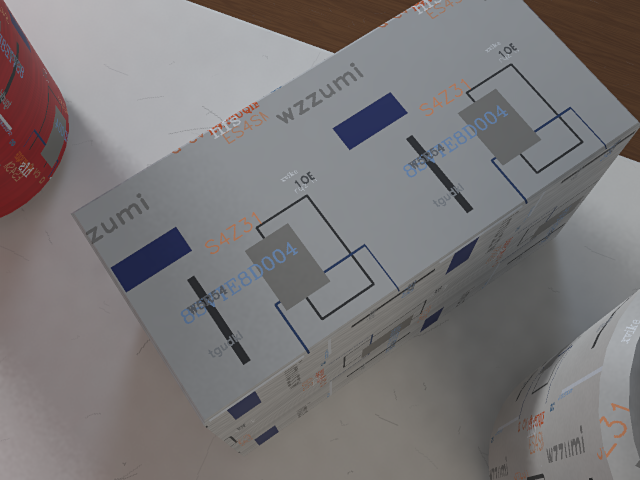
(1) Estimate the real-world distance between the box at (354, 207) and the spot at pixel (538, 10).
Solution: 109.0 cm
(2) camera to the box at (354, 207) distance pls
Solution: 17.8 cm
(3) How far from the camera would you say the spot at pixel (301, 174) is?
Solution: 18.1 cm
(4) Which is further into the scene, the spot at pixel (538, 10) or the spot at pixel (87, 233)?
Solution: The spot at pixel (538, 10)
(5) Depth to the spot at pixel (226, 168), please.
Solution: 18.2 cm
